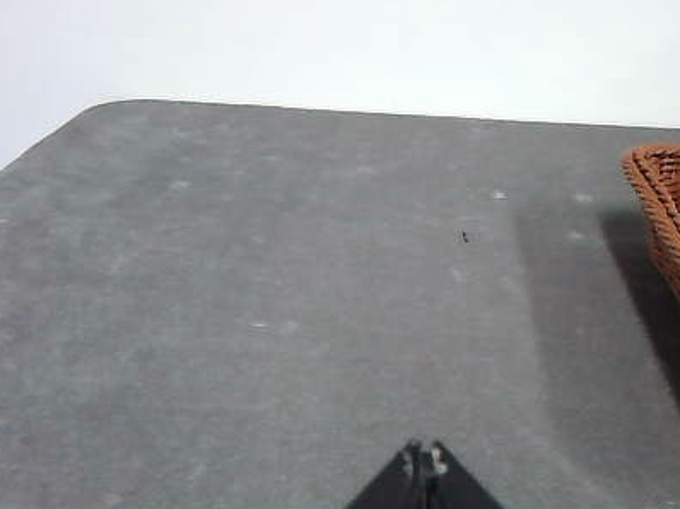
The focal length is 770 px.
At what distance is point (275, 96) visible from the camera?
0.752 metres

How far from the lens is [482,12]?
70.7 centimetres

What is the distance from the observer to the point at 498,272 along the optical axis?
1.511 ft

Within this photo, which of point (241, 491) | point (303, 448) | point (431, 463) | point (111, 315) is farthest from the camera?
point (111, 315)

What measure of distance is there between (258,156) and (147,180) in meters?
0.095

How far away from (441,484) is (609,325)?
1.070 ft

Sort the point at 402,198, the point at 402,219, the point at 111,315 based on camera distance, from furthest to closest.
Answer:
the point at 402,198, the point at 402,219, the point at 111,315

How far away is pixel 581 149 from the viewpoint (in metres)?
0.669

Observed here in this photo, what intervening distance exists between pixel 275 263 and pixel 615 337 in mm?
200

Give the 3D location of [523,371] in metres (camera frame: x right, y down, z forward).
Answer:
(0.089, 0.057, 0.368)

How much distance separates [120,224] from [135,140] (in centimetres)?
18.1

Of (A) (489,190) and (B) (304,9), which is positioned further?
(B) (304,9)

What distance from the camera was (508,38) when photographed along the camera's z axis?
0.715 m

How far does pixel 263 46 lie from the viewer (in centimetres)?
73.2

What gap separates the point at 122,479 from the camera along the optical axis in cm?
30.5

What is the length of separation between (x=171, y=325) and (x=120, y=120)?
14.82 inches

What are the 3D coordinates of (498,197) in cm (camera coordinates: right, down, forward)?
(11.6, -4.3, 56.7)

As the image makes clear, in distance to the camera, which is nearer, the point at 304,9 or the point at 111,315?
the point at 111,315

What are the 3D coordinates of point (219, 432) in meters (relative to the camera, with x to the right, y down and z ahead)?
(-0.050, 0.075, 0.329)

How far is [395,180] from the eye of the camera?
59.8 centimetres

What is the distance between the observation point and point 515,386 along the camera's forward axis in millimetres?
358

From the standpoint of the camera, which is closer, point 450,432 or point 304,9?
point 450,432

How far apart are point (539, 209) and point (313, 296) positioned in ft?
0.666
